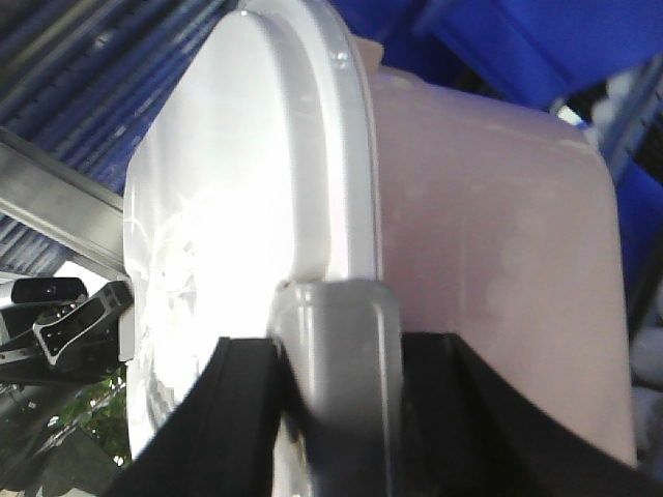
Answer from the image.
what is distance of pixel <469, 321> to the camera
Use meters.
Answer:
0.151 meters
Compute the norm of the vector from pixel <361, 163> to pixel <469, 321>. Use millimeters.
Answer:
63 millimeters
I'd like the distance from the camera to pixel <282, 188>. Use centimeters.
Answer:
12.3 centimeters
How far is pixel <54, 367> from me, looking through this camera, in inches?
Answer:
14.1 inches
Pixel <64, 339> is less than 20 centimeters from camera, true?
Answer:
No
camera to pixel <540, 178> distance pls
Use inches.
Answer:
6.7 inches
